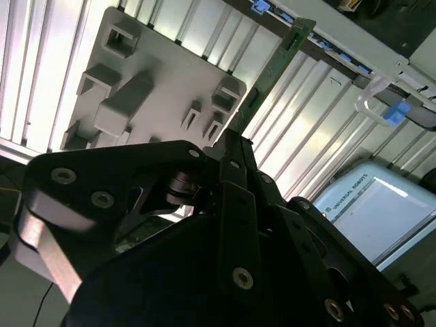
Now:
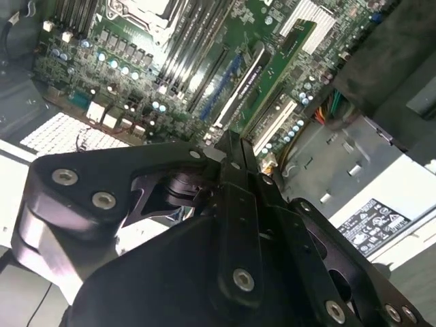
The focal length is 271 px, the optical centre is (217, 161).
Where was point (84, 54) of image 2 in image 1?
out of view
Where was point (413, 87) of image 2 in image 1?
out of view
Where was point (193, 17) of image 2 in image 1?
out of view
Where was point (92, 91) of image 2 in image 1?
out of view
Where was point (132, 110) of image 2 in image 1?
out of view
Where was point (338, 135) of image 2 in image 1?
out of view
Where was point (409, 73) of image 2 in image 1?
out of view
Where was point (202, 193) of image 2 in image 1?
moved
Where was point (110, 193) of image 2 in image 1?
on the gripper
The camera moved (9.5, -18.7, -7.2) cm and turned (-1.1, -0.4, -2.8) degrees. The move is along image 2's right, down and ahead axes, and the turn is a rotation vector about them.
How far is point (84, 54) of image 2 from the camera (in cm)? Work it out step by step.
In image 1: out of view, so can't triangulate
Depth ~ 31.0 cm
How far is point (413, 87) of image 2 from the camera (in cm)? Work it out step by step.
In image 1: out of view, so can't triangulate
Depth ~ 20.0 cm
